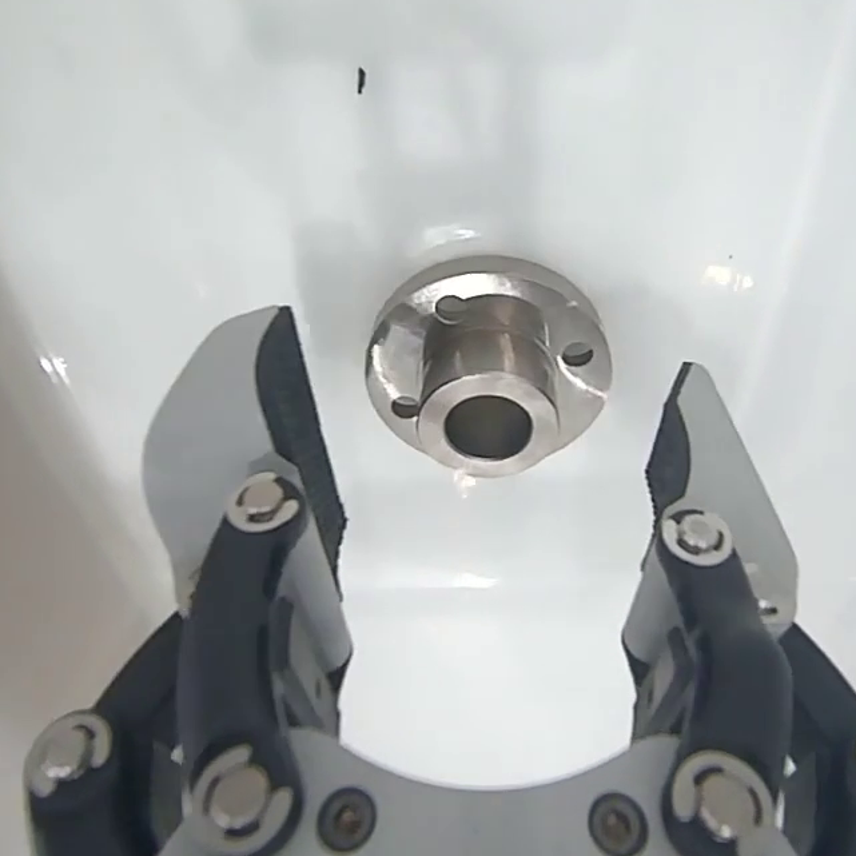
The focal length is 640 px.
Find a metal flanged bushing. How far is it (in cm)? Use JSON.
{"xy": [486, 359], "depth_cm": 12.6}
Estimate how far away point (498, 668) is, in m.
0.238
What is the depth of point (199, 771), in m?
0.061
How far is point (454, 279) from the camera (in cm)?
13.1
